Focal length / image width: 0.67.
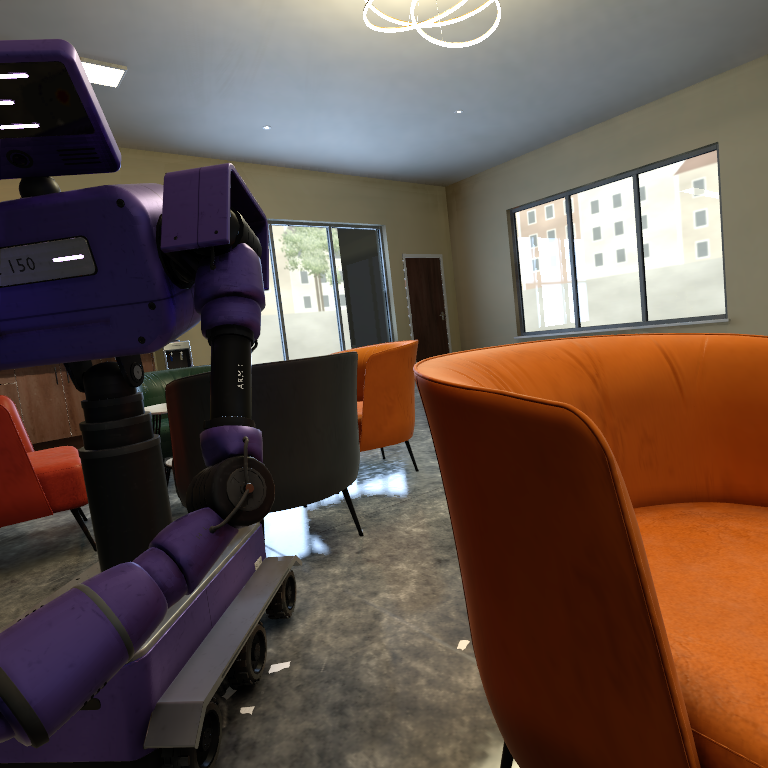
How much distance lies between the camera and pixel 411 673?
121.7 centimetres

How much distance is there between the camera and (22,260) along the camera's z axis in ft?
3.29

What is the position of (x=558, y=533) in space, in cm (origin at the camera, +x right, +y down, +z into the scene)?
(17.8, 15.2, 53.6)

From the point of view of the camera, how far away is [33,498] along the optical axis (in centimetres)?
208.2

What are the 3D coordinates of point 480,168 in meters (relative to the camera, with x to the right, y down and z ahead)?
(1.509, -3.370, 8.218)

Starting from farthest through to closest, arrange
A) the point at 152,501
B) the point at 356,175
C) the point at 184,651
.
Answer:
the point at 356,175 > the point at 152,501 > the point at 184,651

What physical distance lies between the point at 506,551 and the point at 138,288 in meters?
0.83

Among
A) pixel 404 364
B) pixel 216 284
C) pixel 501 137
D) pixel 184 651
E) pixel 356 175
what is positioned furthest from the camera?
pixel 356 175

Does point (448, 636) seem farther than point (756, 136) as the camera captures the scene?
No

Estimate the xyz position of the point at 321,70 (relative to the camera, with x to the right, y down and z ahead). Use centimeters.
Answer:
(-56.1, -281.4, 471.6)

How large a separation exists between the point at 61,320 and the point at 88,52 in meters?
4.20

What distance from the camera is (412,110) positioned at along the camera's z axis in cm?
578.5

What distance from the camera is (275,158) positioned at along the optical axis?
6774mm

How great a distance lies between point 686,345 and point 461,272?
8263 millimetres

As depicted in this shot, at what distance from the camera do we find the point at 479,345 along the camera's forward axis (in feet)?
29.41

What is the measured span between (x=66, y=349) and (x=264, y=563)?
78.8 centimetres

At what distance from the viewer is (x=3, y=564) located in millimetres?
2237

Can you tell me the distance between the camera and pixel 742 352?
0.96 metres

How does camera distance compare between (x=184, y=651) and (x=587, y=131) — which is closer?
(x=184, y=651)

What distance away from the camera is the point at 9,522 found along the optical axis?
2.05 meters

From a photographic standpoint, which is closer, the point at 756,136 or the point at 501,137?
the point at 756,136

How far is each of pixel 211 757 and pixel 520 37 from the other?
17.536 ft

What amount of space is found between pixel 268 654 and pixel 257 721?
24.3 centimetres
